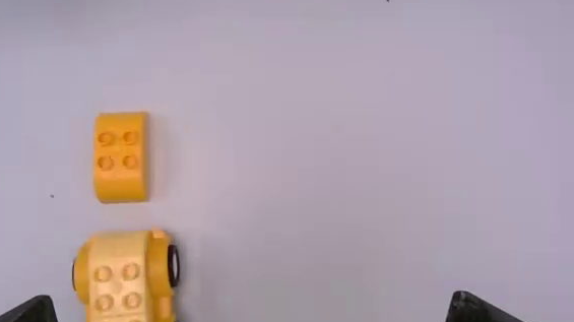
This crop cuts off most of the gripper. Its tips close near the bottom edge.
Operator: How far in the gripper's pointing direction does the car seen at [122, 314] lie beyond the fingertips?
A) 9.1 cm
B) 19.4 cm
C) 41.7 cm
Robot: A
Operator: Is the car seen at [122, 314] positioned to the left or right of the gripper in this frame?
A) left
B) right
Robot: A
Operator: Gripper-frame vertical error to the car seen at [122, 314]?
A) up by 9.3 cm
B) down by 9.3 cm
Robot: B
